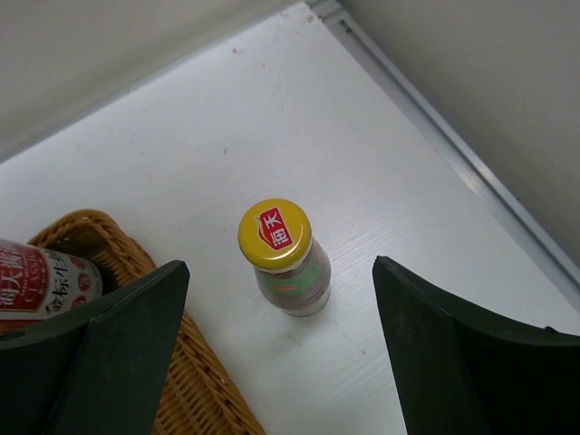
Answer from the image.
How far back from the lens is the spot at pixel (x=382, y=43), in mm? No need to be exact. Digits only.
=> 441
From the camera, how far is the spot at pixel (x=402, y=97), in mm? No need to be exact. Digits only.
=> 406
What is the distance between the camera and the spot at pixel (x=106, y=207), in mm? No need to be exact. Digits only.
=> 383
What depth would a depth sensor at the camera report for the spot at pixel (x=387, y=304), in mm? No need to be exact. Digits only.
=> 127
What distance is the spot at pixel (x=502, y=268) from the camera at, in mm? No need to be exact. Digits only.
=> 328
